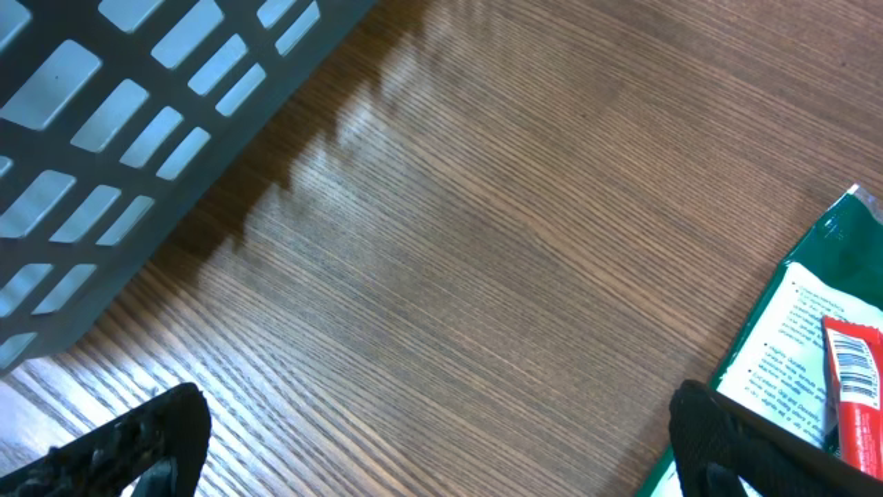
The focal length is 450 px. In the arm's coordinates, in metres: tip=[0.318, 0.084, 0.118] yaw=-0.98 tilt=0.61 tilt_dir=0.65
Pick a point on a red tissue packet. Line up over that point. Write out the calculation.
Red tissue packet: pixel (853, 340)
Where the gripper would land: (450, 358)
Error right in the image ≈ 0.182 m
Error up in the image ≈ 0.011 m
Image right, in the arm's axes = (cos(yaw), sin(yaw)) = (cos(-0.98), sin(-0.98)) = (0.557, -0.830)
Image up, in the arm's axes = (-sin(yaw), cos(yaw)) = (0.830, 0.557)
Move = error right * image right + error up * image up = 0.182 * (0.557, -0.830) + 0.011 * (0.830, 0.557) = (0.111, -0.145) m
Target = tip + move = (0.318, 0.084) + (0.111, -0.145) = (0.429, -0.061) m
Distance to move = sqrt(0.111^2 + (-0.145)^2) = 0.183 m
Lined up already (within 0.02 m)? 0.183 >= 0.02, so no
